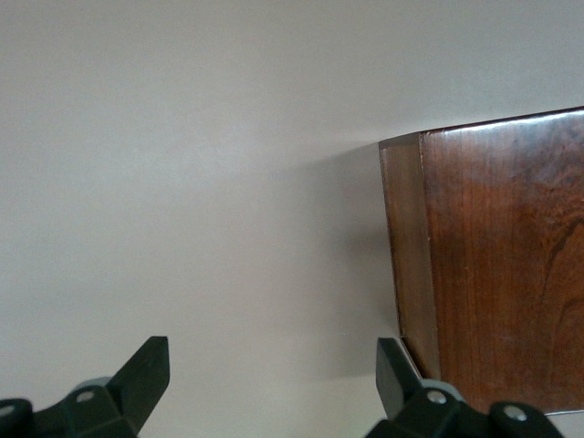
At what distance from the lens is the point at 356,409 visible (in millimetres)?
654

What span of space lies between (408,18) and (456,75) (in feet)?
0.377

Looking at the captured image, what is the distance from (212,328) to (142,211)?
0.240m

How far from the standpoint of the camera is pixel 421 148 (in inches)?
14.38

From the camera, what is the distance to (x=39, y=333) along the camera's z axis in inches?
25.61

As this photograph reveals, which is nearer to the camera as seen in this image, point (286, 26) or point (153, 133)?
point (286, 26)

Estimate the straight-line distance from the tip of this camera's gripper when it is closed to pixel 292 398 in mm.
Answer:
557

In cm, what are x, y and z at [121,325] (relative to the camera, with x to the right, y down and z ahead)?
(-31.7, 18.7, 64.3)

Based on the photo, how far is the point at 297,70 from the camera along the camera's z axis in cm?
55.7

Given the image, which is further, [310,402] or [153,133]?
[310,402]

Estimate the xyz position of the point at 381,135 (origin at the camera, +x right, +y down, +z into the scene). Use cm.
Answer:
(14.0, -14.1, 56.9)

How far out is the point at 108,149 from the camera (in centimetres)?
59.0

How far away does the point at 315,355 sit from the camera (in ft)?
2.094

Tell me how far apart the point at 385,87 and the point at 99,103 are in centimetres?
46.5

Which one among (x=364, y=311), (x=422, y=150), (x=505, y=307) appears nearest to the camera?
(x=422, y=150)

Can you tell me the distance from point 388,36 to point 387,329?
1.594ft

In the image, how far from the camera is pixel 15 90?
57.9 cm

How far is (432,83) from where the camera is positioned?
55.2 cm

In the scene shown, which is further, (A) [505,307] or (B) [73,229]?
(B) [73,229]

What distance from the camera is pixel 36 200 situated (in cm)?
60.8

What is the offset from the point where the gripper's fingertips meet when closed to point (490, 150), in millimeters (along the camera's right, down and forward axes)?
(212, -137, 198)

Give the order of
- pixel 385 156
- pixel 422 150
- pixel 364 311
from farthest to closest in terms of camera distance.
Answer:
pixel 364 311 → pixel 385 156 → pixel 422 150

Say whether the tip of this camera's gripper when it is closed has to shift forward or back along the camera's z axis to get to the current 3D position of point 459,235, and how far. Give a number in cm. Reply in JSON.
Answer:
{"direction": "forward", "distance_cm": 21.4}

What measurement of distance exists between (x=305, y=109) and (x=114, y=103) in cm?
31.3

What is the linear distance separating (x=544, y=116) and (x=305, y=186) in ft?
1.097

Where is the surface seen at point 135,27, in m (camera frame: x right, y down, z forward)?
(-0.253, -0.310, 0.556)

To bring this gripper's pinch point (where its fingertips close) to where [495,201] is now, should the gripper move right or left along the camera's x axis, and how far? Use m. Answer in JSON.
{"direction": "right", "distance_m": 0.221}
